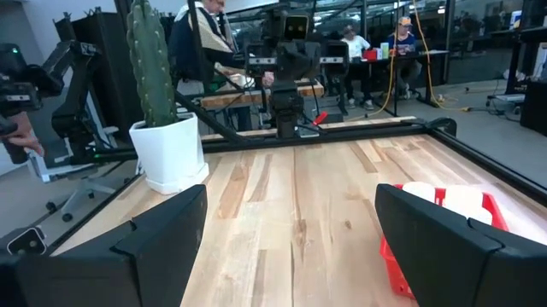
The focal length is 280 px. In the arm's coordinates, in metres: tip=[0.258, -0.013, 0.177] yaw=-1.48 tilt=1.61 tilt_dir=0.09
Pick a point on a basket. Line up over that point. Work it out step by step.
Basket: pixel (489, 200)
Going straight down, the gripper lands: below the image
Gap right in the image ~ 0.224 m
Gap up in the image ~ 0.186 m
Image right, in the arm's axes = (cos(yaw), sin(yaw)) = (cos(-1.48), sin(-1.48)) = (0.091, -0.996)
Image up, in the arm's axes = (-sin(yaw), cos(yaw)) = (0.996, 0.091)
Move = gap right * image right + gap up * image up = 0.224 * (0.091, -0.996) + 0.186 * (0.996, 0.091) = (0.206, -0.206) m
Target = tip + move = (0.258, -0.013) + (0.206, -0.206) = (0.464, -0.219) m
Length of the move = sqrt(0.206**2 + (-0.206)**2) = 0.291 m
Lined up already (within 0.02 m)? 0.291 >= 0.02, so no
